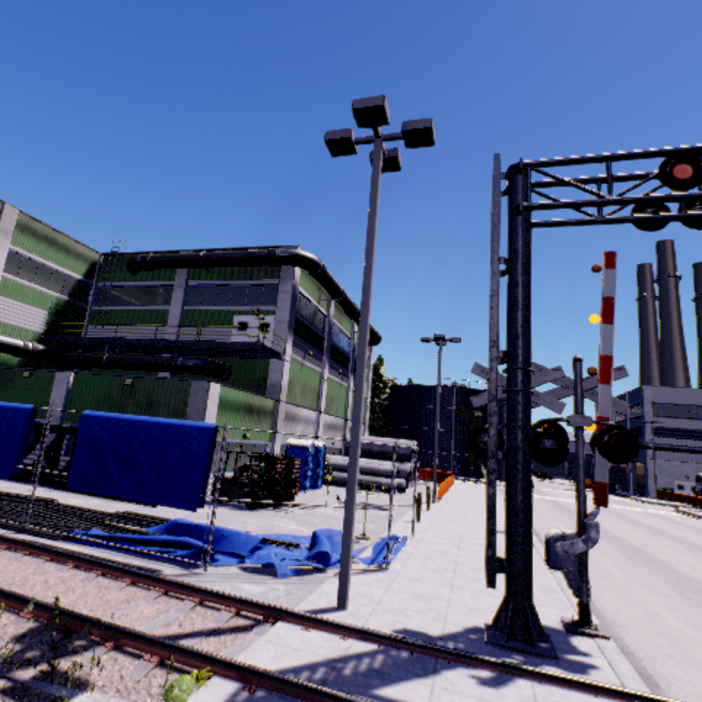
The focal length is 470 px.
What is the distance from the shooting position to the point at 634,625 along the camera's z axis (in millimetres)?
11026

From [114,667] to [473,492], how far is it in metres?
37.1

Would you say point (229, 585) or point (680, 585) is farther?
point (680, 585)

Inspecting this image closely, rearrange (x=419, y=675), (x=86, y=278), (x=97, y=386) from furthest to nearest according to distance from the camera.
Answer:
(x=86, y=278) > (x=97, y=386) > (x=419, y=675)

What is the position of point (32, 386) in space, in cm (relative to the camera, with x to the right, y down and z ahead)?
(-1654, 181, 2285)

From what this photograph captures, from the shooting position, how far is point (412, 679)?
6480 millimetres

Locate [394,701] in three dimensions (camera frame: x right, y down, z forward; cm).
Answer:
(49, 419, 587)

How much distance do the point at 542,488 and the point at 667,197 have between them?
200ft

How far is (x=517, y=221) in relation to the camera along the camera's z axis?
377 inches

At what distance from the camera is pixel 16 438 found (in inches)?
471

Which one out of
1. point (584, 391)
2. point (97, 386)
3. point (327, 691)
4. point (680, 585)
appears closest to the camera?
point (327, 691)

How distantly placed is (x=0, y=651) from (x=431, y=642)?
612 centimetres

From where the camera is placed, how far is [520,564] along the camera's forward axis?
8383mm

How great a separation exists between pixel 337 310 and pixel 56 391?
74.8 feet

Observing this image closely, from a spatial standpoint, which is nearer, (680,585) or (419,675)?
(419,675)

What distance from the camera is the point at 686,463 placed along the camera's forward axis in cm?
6771

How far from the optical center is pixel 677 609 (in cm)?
1283

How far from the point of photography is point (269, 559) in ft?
35.8

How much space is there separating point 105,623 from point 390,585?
6.13m

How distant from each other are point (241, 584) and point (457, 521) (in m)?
14.1

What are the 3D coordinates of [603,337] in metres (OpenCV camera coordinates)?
(5.19, -0.30, 10.26)

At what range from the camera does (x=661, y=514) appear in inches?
1679

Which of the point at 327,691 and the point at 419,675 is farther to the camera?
the point at 419,675
